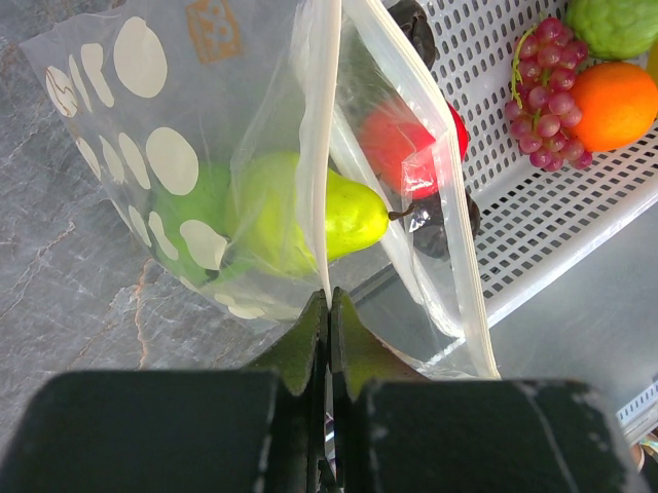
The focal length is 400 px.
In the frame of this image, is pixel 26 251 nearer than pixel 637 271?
Yes

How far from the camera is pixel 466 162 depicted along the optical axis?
0.375 meters

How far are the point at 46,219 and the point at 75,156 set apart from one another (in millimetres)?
50

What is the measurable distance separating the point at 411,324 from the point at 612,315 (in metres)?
0.330

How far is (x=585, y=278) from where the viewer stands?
50.6cm

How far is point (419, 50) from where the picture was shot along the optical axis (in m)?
0.271

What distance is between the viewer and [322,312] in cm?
12.2

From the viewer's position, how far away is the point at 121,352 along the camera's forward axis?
336mm

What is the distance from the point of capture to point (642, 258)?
53.2 centimetres

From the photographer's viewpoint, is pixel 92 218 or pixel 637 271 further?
pixel 637 271

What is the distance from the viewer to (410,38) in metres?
0.265

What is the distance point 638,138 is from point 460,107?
6.12 inches

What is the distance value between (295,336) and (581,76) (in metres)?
0.369

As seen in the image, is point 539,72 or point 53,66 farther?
point 539,72

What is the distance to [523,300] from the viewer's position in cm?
31.9

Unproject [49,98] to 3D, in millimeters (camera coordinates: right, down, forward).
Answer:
(-186, -98, 259)

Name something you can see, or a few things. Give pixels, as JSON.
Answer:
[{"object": "whitish zipper", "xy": [324, 135]}]

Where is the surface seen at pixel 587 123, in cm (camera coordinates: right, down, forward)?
(21.4, -10.6, 33.8)
